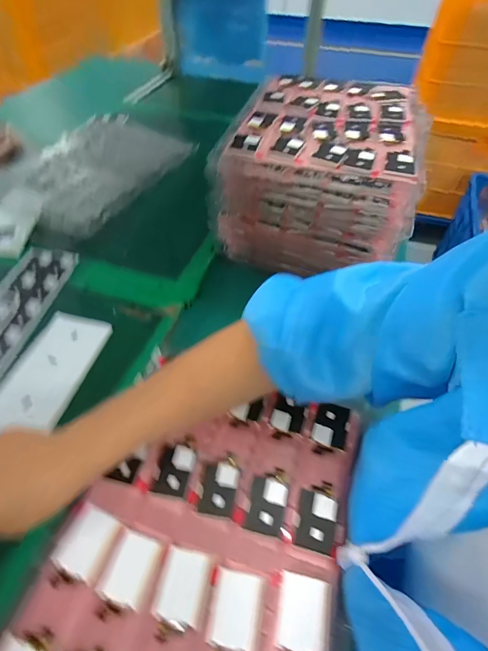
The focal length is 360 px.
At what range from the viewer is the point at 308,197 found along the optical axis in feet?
1.46

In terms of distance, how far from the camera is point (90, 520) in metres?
0.32

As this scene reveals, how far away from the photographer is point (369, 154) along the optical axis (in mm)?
435

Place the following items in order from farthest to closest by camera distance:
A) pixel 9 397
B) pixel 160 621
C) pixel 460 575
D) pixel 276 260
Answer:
pixel 276 260 > pixel 9 397 > pixel 160 621 > pixel 460 575

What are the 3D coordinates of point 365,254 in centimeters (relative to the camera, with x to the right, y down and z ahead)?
(15.3, -9.0, 45.3)

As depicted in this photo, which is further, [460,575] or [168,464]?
[168,464]

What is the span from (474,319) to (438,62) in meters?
1.37

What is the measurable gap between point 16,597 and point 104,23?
1.88m

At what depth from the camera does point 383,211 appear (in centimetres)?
42.3

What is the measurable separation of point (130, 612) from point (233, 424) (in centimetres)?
16.8

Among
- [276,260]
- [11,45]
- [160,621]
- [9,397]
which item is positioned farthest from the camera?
[11,45]

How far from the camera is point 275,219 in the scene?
48.1 cm

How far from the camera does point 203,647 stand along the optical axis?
258mm

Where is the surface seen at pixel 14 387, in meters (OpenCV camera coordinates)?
(-0.261, 0.071, 0.408)

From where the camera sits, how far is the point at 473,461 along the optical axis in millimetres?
160

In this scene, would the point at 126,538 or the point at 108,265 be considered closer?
the point at 126,538

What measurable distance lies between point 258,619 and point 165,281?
398 mm

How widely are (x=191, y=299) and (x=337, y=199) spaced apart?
0.23m

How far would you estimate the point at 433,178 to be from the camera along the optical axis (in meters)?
1.40

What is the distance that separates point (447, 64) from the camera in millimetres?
1144

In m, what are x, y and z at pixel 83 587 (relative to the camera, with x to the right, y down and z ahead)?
(-0.125, 0.204, 0.280)

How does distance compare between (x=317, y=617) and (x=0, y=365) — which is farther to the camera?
(x=0, y=365)

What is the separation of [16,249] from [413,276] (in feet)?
1.81
